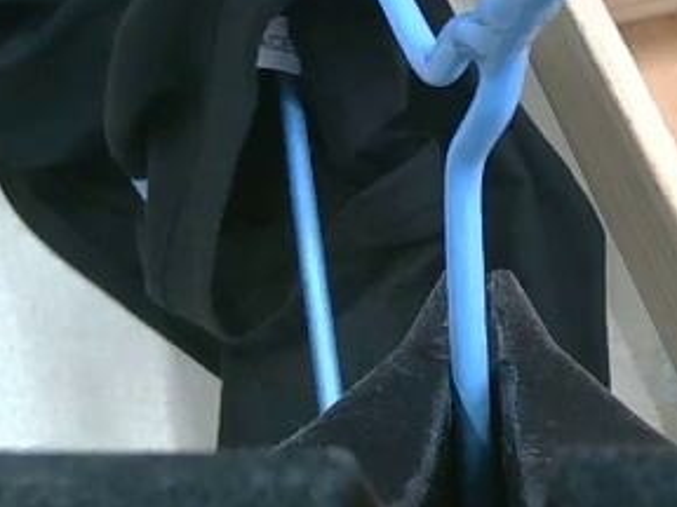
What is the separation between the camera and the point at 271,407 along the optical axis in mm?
291

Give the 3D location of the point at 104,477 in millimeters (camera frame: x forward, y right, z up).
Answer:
(36, -8, -8)

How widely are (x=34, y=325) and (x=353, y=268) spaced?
13.0 centimetres

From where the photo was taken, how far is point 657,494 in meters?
0.032

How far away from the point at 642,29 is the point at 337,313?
0.746 feet

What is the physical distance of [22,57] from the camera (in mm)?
337

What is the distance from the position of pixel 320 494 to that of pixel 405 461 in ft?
0.138

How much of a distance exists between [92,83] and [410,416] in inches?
10.73

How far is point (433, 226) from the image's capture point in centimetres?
28.4

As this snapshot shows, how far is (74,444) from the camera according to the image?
334 millimetres

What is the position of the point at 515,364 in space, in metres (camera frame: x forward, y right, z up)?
(0.100, 0.019, -0.012)

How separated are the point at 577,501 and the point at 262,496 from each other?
1.2 cm

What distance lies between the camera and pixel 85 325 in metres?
0.350

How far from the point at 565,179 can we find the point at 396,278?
0.078 metres

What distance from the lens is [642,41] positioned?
408mm

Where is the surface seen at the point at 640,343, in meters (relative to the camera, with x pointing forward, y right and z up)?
(0.358, 0.120, -0.036)

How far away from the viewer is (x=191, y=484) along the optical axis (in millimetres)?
36

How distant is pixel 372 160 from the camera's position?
28.5 cm
